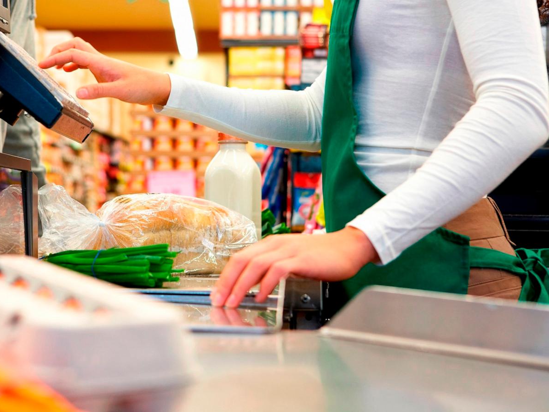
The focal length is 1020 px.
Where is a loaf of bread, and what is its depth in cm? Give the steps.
Pixel: (144, 226)
Opposite edges: (19, 217), (254, 237)
Size in the image = sqrt((254 - 19)**2 + (237 - 217)**2) = 236 px
Real size ~ 37.3 cm
Distance = focal length * real size / size in the image = 1020 * 37.3 / 236 = 161.2 cm
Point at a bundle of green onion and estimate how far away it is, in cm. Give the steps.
Pixel: (122, 264)
Opposite edges: (44, 258), (183, 270)
Size in the image = sqrt((183 - 44)**2 + (270 - 258)**2) = 140 px
Real size ~ 18.7 cm
Distance = focal length * real size / size in the image = 1020 * 18.7 / 140 = 136.2 cm
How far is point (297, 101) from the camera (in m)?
1.717
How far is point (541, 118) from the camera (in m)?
1.250
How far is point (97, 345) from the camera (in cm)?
78.0
